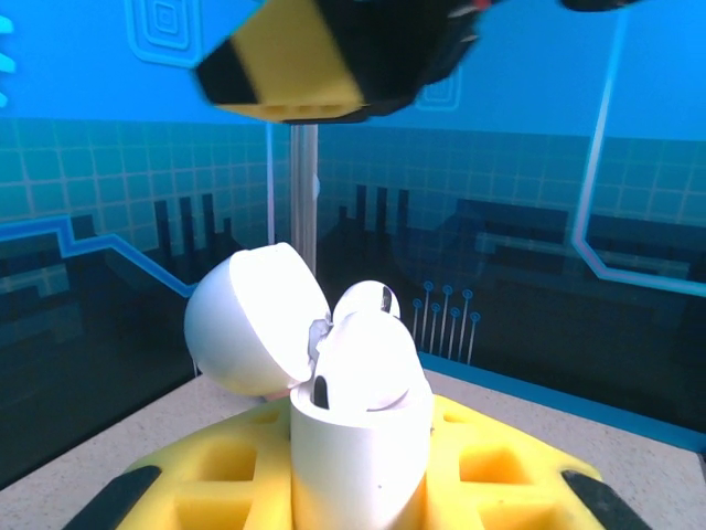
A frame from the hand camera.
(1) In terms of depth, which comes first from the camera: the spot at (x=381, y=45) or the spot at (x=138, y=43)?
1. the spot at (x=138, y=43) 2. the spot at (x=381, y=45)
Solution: 2
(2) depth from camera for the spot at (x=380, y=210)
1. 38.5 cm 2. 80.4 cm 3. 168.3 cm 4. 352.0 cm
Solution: 2
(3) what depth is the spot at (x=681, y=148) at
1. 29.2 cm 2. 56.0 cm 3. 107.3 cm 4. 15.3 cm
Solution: 2
